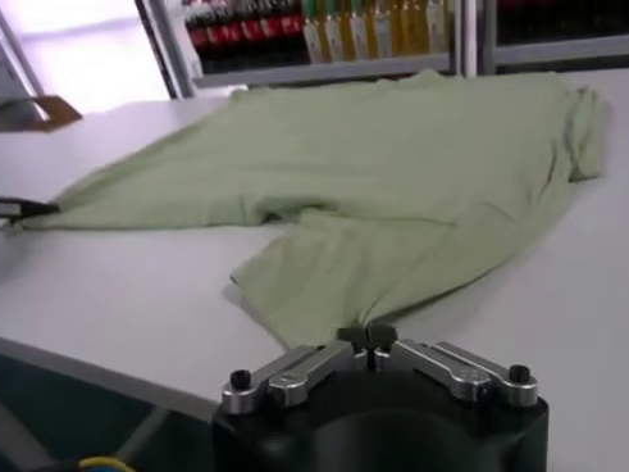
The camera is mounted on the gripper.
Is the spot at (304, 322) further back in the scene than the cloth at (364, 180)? no
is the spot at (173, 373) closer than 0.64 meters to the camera yes
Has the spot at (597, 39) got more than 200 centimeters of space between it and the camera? no
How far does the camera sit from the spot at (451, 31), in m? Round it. about 1.04 meters
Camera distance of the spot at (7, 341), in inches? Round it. about 13 inches
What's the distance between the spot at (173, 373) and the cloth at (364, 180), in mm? about 232 millimeters
